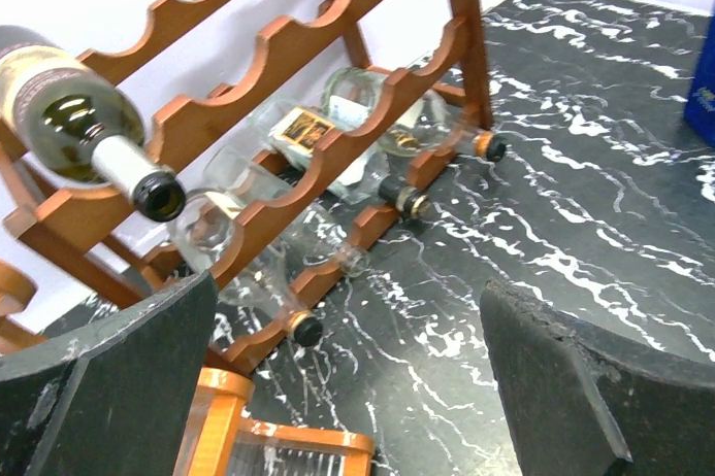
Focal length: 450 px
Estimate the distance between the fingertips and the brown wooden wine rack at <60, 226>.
21.4 cm

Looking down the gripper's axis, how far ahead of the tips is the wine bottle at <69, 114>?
16.5 cm

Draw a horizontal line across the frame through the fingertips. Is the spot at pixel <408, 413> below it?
Yes

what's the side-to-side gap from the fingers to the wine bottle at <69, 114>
Left: 18.5 cm

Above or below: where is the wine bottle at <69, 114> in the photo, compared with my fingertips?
Above

